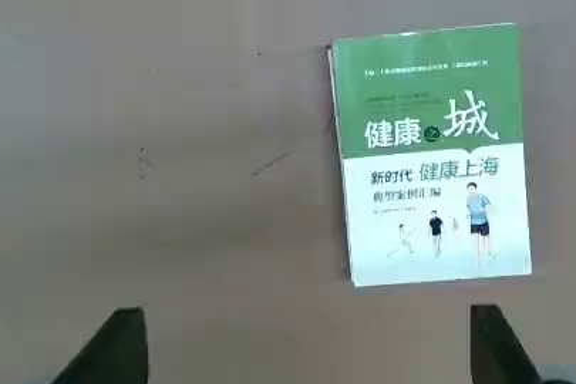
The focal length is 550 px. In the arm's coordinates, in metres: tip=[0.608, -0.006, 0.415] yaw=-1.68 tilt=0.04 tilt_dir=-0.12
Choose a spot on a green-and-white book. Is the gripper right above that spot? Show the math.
Green-and-white book: pixel (428, 154)
Going straight down, the gripper lands at: (336, 140)
Offset right in the image ≈ 0.088 m
Offset up in the image ≈ -0.010 m
Image right, in the arm's axes = (cos(yaw), sin(yaw)) = (cos(-1.68), sin(-1.68)) = (-0.109, -0.994)
Image up, in the arm's axes = (-sin(yaw), cos(yaw)) = (0.994, -0.109)
Move = offset right * image right + offset up * image up = 0.088 * (-0.109, -0.994) + (-0.010) * (0.994, -0.109) = (-0.020, -0.086) m
Target = tip + move = (0.608, -0.006) + (-0.020, -0.086) = (0.588, -0.092) m
Distance to move = sqrt((-0.020)^2 + (-0.086)^2) = 0.088 m
Lined up (within 0.02 m)? 0.088 >= 0.02, so no
